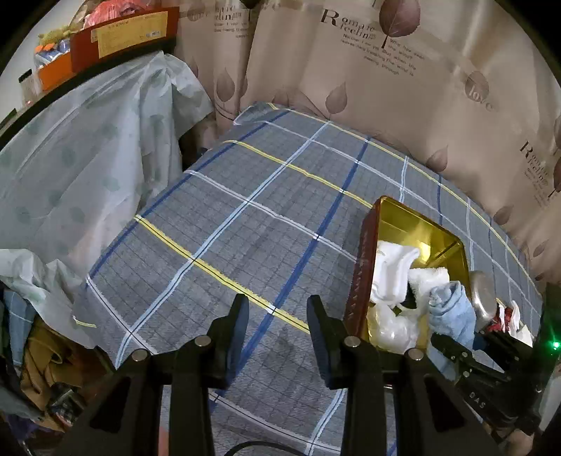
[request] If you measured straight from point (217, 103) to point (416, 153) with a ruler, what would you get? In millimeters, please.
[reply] 520 mm
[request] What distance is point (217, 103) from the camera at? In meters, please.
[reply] 0.466 m
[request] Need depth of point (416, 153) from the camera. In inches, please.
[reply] 16.1 in
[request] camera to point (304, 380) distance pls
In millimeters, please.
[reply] 177 mm
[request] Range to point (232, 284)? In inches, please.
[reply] 8.7 in
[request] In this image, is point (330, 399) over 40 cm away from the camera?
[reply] No
